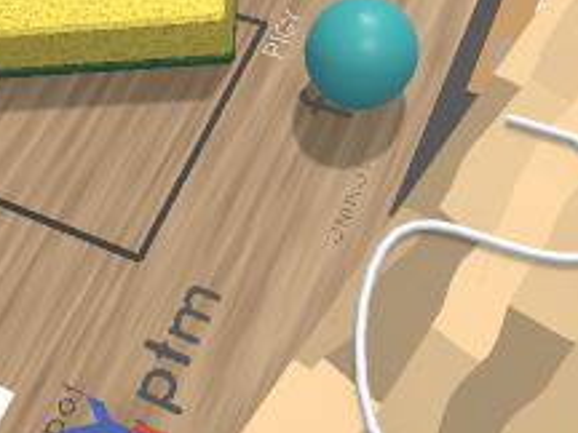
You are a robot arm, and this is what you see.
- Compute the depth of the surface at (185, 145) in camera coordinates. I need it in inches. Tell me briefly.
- Roughly 11.8 inches from the viewpoint.
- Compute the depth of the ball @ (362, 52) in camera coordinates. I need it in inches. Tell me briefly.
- Roughly 10.3 inches from the viewpoint.
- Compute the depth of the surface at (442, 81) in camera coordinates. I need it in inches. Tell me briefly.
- Roughly 11.8 inches from the viewpoint.
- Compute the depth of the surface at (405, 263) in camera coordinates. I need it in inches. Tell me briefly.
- Roughly 10.6 inches from the viewpoint.
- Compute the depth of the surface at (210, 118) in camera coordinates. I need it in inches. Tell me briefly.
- Roughly 11.9 inches from the viewpoint.
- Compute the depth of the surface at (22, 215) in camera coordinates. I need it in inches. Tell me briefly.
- Roughly 11.5 inches from the viewpoint.
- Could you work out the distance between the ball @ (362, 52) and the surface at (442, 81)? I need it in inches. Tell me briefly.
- Around 2.0 inches.
